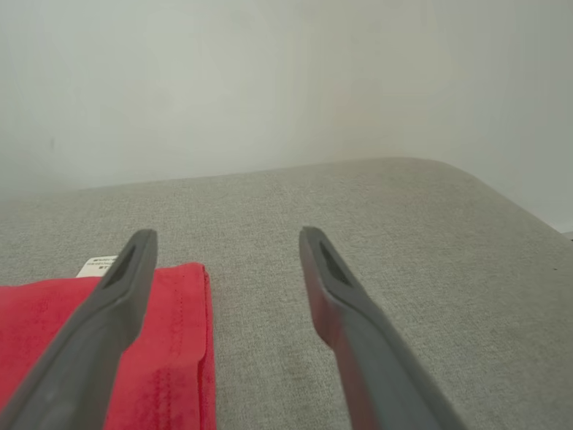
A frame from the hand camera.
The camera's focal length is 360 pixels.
**Tell me how far into the scene the spot at x=58, y=374 sits, measured from the camera.
A: 0.27 meters
B: 0.06 meters
C: 0.16 meters
D: 0.10 meters**
B: 0.06 meters

**what depth is the hem at pixel x=193, y=349 at
A: 0.16 meters
B: 0.30 meters**
A: 0.16 meters

**Is the spot at x=505, y=93 nearer to the camera than the spot at x=237, y=59, or the other way round?
A: the spot at x=237, y=59
B: the spot at x=505, y=93**
A: the spot at x=237, y=59

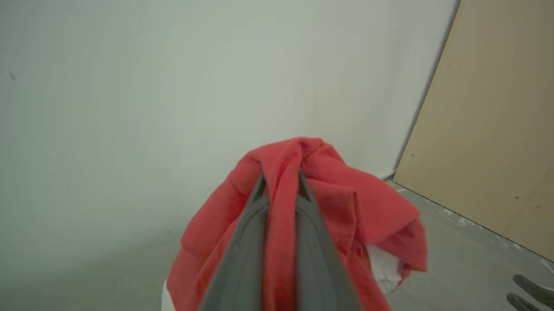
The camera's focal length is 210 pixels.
**Tell me how far into the scene the spot at x=113, y=119 sits, measured from the camera.
A: 0.95 meters
B: 0.18 meters
C: 0.31 meters
D: 0.54 meters**
C: 0.31 meters

**what depth is the tan panel at pixel x=497, y=130 at
A: 1.10 meters
B: 0.45 meters
C: 0.70 meters**
C: 0.70 meters

**Is the spot at x=496, y=180 nearer to the camera than the spot at x=143, y=291, or the other way round?
A: the spot at x=143, y=291
B: the spot at x=496, y=180**
A: the spot at x=143, y=291

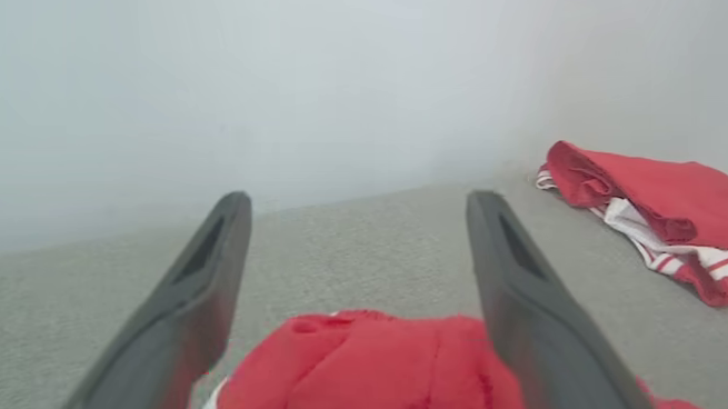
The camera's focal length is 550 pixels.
**Tell me how far into the scene the spot at x=510, y=258 sits, measured from the camera.
A: 0.18 meters
B: 0.09 meters**
B: 0.09 meters

**what depth is the spot at x=0, y=299 at
A: 0.28 meters
B: 0.43 meters
C: 0.18 meters**
A: 0.28 meters

**Is the spot at x=332, y=40 nearer to the camera than the spot at x=497, y=3, or the other way round?
A: the spot at x=332, y=40
B: the spot at x=497, y=3**
A: the spot at x=332, y=40

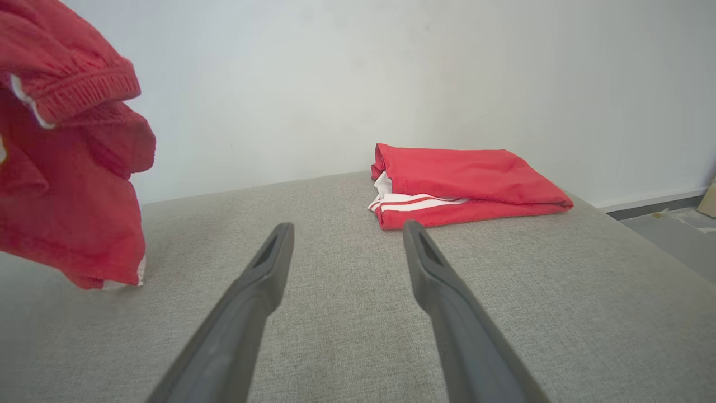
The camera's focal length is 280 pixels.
**Tell me how far into the scene the spot at x=287, y=90 sits, measured from the camera.
A: 0.52 meters
B: 0.31 meters**
A: 0.52 meters

**what depth is the garment at pixel x=67, y=168 at
A: 0.10 meters
B: 0.17 meters**
B: 0.17 meters

**Is the spot at x=546, y=131 nearer to the camera than the spot at x=372, y=188, or the other way round?
A: the spot at x=372, y=188
B: the spot at x=546, y=131**
A: the spot at x=372, y=188

